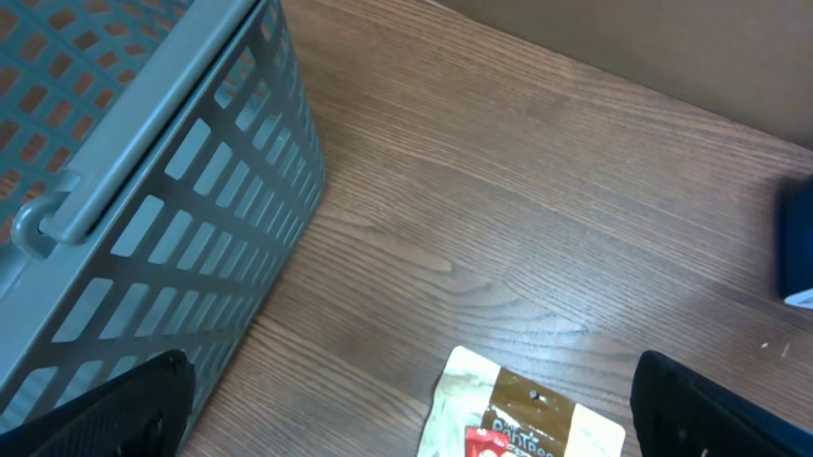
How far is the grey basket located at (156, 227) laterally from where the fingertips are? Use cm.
11.1cm to the left

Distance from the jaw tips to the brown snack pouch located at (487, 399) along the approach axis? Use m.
approximately 0.177m

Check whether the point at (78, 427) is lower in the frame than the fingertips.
yes

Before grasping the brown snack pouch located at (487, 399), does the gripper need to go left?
no

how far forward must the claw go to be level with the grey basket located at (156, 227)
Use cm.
approximately 9.3cm

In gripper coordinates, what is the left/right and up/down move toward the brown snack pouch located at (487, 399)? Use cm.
6.7cm to the right; 20.8cm down

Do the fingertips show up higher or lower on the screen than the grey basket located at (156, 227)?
lower

